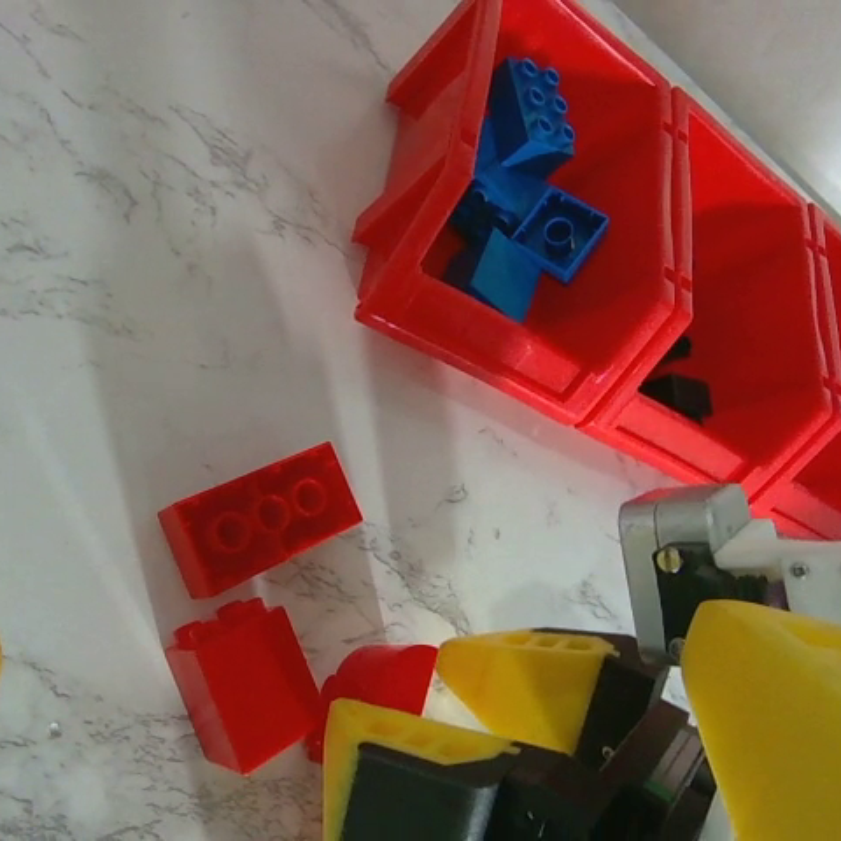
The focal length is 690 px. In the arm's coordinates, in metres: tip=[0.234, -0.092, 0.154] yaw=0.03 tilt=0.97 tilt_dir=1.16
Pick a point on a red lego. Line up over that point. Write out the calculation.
Red lego: at (242, 526)
Spot straight below the gripper: (92, 637)
Gap right in the picture ≈ 0.039 m
Gap up in the picture ≈ 0.036 m
Picture right, in the arm's axes = (cos(yaw), sin(yaw)) = (cos(0.03), sin(0.03)) = (1.000, 0.030)
Picture up, in the arm's axes = (-sin(yaw), cos(yaw)) = (-0.030, 1.000)
Move = gap right * picture right + gap up * picture up = 0.039 * (1.000, 0.030) + 0.036 * (-0.030, 1.000) = (0.038, 0.037) m
Target = tip + move = (0.234, -0.092) + (0.038, 0.037) = (0.272, -0.055) m
Distance to move = sqrt(0.038^2 + 0.037^2) = 0.053 m
Lined up before the move (within 0.02 m)? 0.053 >= 0.02, so no
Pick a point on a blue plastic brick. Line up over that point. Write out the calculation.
Blue plastic brick: at (563, 232)
Spot straight below the gripper: (92, 637)
Gap right in the picture ≈ 0.179 m
Gap up in the picture ≈ 0.182 m
Picture right, in the arm's axes = (cos(yaw), sin(yaw)) = (cos(0.03), sin(0.03)) = (1.000, 0.030)
Picture up, in the arm's axes = (-sin(yaw), cos(yaw)) = (-0.030, 1.000)
Move = gap right * picture right + gap up * picture up = 0.179 * (1.000, 0.030) + 0.182 * (-0.030, 1.000) = (0.174, 0.187) m
Target = tip + move = (0.234, -0.092) + (0.174, 0.187) = (0.408, 0.095) m
Distance to move = sqrt(0.174^2 + 0.187^2) = 0.255 m
Lined up before the move (within 0.02 m)? 0.255 >= 0.02, so no
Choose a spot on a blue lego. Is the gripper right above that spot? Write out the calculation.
Blue lego: at (493, 270)
Spot straight below the gripper: (92, 637)
Gap right in the picture ≈ 0.145 m
Gap up in the picture ≈ 0.158 m
Picture right, in the arm's axes = (cos(yaw), sin(yaw)) = (cos(0.03), sin(0.03)) = (1.000, 0.030)
Picture up, in the arm's axes = (-sin(yaw), cos(yaw)) = (-0.030, 1.000)
Move = gap right * picture right + gap up * picture up = 0.145 * (1.000, 0.030) + 0.158 * (-0.030, 1.000) = (0.140, 0.162) m
Target = tip + move = (0.234, -0.092) + (0.140, 0.162) = (0.374, 0.070) m
Distance to move = sqrt(0.140^2 + 0.162^2) = 0.214 m
Lined up (within 0.02 m)? 0.214 >= 0.02, so no
